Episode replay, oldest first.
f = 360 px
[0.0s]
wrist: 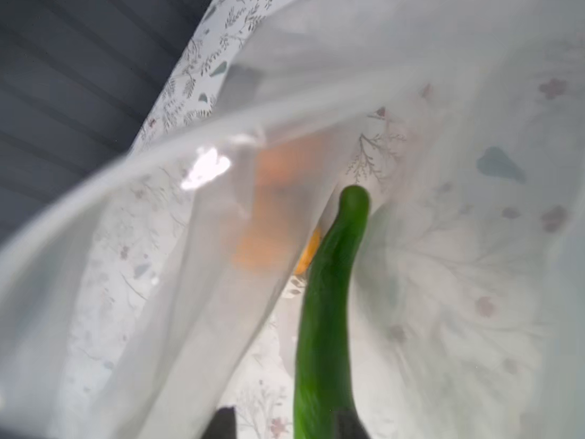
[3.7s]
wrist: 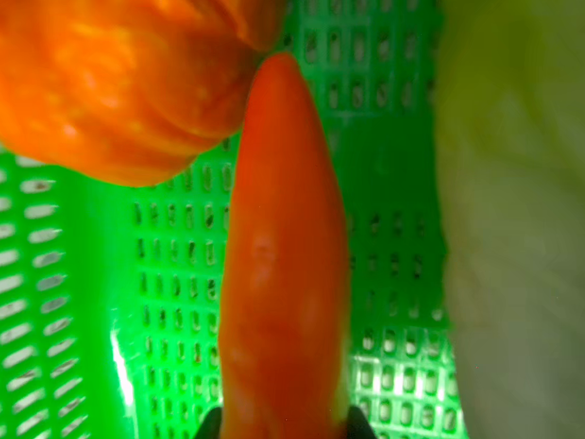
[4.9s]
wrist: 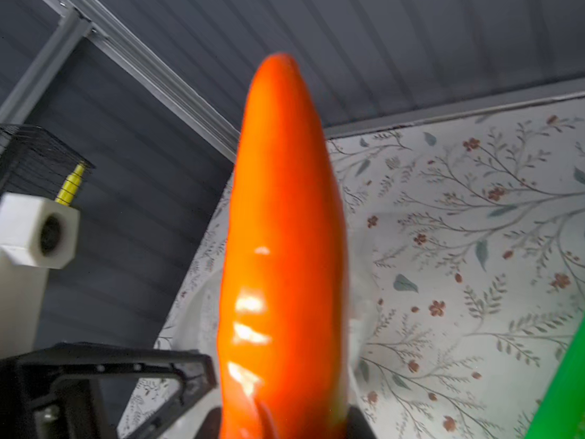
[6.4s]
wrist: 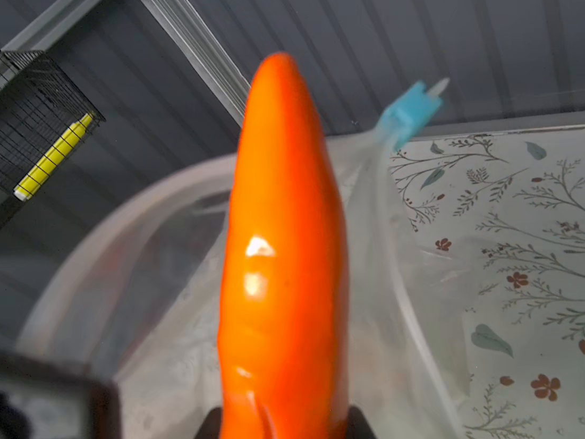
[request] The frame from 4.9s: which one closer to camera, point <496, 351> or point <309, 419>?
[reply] point <309, 419>
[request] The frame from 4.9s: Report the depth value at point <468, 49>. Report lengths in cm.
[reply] about 44 centimeters
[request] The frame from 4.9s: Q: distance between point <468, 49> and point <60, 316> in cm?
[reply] about 73 centimeters
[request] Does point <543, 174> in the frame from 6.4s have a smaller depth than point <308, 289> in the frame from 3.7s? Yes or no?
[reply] no
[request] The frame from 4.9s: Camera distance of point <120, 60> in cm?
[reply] about 67 centimeters
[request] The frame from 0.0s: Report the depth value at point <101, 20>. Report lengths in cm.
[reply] about 49 centimeters
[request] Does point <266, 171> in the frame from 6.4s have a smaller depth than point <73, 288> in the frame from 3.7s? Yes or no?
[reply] yes
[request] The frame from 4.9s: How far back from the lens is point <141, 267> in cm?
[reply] about 71 centimeters
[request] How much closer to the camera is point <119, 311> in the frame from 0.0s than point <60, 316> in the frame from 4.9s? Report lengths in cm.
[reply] 20 centimeters
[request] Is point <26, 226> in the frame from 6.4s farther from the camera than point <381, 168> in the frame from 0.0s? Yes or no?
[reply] yes
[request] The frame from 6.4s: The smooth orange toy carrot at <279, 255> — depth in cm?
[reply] about 7 centimeters
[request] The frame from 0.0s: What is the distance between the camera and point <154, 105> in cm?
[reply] about 58 centimeters
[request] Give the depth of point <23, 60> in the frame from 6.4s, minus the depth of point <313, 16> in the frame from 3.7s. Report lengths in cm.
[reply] 37 centimeters
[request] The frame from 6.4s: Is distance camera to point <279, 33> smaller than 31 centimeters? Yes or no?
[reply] no
